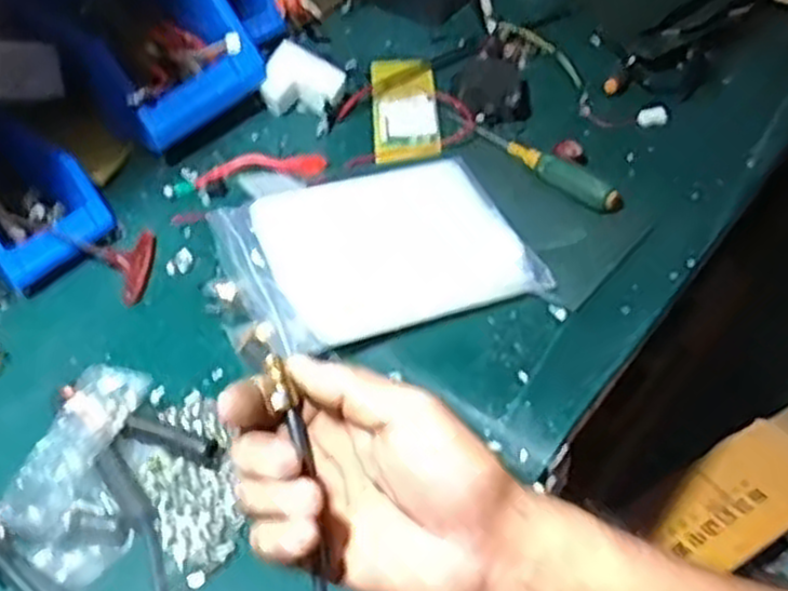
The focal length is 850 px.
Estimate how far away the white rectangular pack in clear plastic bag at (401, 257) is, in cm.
79.8
